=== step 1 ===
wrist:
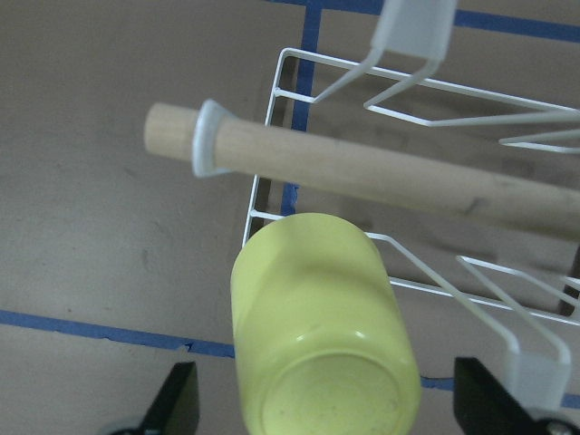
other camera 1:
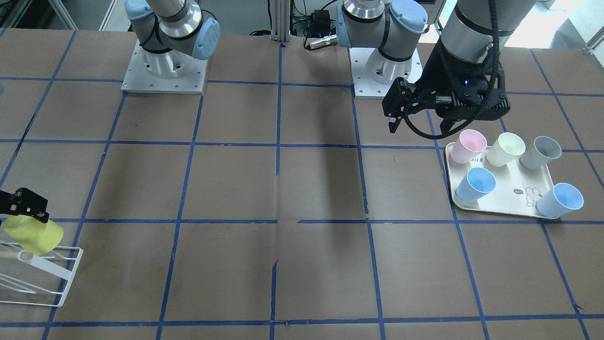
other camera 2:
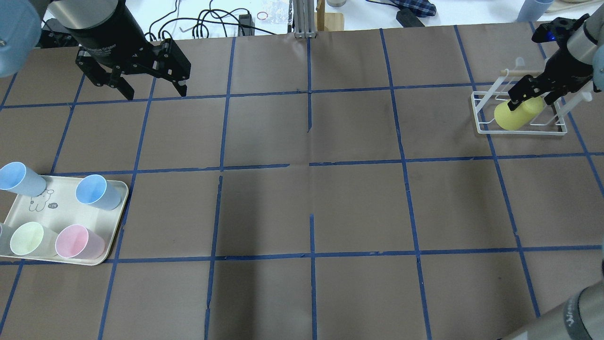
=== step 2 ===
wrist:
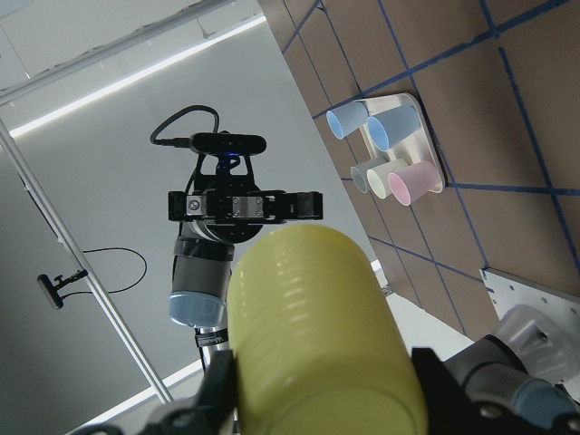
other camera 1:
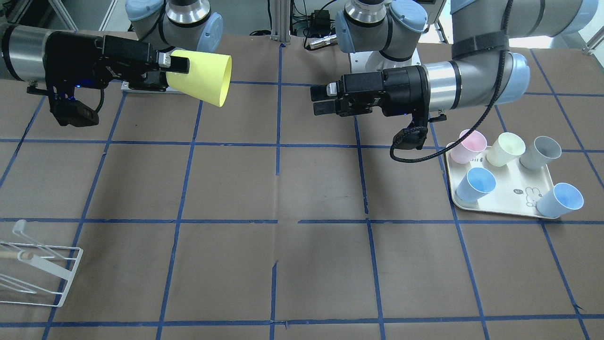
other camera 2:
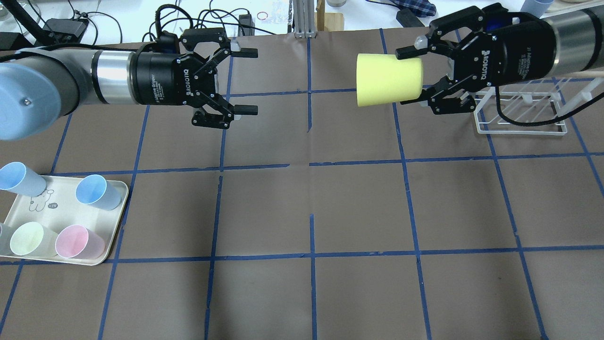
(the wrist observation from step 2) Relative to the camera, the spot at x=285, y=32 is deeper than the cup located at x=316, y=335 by 1192 mm.
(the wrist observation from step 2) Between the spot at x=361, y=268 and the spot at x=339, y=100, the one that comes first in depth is the spot at x=361, y=268.
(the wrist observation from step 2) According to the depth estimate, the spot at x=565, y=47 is 471 mm from the camera.
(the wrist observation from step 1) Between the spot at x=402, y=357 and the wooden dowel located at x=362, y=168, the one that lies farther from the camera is the spot at x=402, y=357.
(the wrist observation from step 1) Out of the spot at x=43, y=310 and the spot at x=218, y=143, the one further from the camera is the spot at x=43, y=310.
